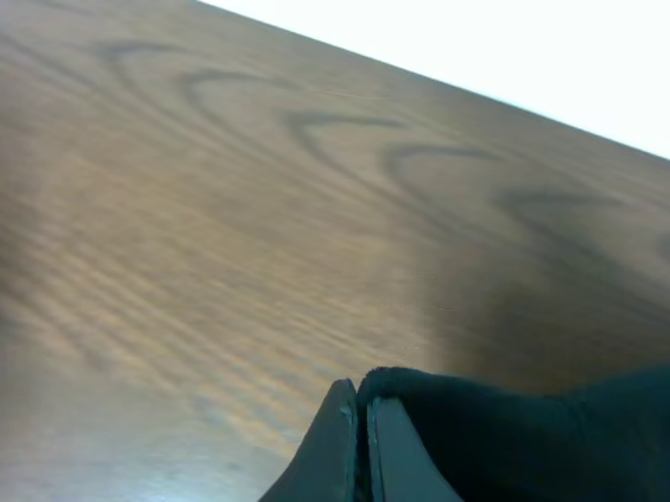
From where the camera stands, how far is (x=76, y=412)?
0.311 metres

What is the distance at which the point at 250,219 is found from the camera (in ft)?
1.205

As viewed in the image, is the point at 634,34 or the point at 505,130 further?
the point at 505,130

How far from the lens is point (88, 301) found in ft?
1.121

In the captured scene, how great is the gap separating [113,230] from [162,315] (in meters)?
0.084

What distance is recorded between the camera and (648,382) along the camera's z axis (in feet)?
1.013

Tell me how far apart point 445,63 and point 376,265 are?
202 millimetres

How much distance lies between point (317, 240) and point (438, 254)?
0.315ft

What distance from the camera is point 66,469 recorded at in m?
0.297

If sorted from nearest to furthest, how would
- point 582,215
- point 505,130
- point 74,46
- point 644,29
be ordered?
point 644,29 → point 582,215 → point 505,130 → point 74,46

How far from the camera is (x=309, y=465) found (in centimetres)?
6.2

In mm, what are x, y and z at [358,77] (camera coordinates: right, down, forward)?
(23, -164, 426)

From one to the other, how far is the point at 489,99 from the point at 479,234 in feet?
0.468

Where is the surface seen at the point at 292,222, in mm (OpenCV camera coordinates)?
(-33, -23, 366)

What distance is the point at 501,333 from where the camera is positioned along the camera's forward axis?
32.7cm

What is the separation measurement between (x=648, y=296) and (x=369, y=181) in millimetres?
238

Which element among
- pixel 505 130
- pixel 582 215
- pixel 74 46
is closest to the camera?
pixel 582 215

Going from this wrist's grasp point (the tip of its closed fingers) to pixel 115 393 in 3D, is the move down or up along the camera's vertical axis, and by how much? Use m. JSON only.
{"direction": "down", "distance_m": 0.063}

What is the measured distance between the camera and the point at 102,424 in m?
0.307

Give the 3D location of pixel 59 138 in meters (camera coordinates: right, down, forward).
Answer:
(-0.236, -0.097, 0.400)

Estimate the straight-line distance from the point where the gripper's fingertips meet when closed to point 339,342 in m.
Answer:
0.234

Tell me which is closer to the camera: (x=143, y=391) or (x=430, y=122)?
(x=143, y=391)

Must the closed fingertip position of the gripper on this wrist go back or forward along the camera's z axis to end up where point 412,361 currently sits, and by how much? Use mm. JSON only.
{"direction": "forward", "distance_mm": 225}

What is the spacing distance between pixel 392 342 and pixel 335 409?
25.3cm

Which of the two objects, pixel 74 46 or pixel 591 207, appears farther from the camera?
pixel 74 46

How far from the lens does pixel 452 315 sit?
1.091 feet

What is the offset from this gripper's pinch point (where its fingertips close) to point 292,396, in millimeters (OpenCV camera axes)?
(-34, 65, 217)
